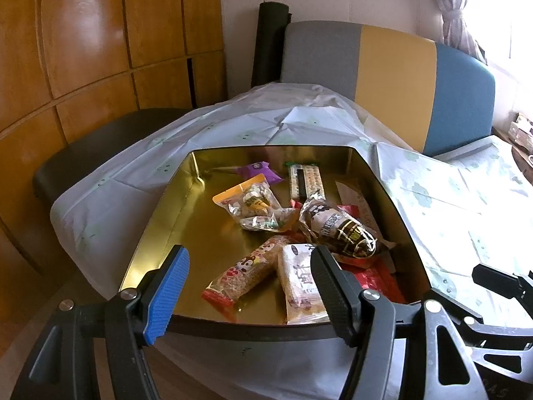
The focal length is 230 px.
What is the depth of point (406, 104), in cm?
78.8
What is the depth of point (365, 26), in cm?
76.3
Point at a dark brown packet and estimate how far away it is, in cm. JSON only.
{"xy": [344, 230], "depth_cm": 21.3}
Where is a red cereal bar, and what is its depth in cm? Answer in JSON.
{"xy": [247, 273], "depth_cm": 20.3}
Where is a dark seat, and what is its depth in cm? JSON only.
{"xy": [98, 146], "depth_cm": 59.5}
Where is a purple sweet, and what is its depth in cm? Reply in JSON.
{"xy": [260, 170], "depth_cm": 32.6}
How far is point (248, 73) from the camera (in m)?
1.387
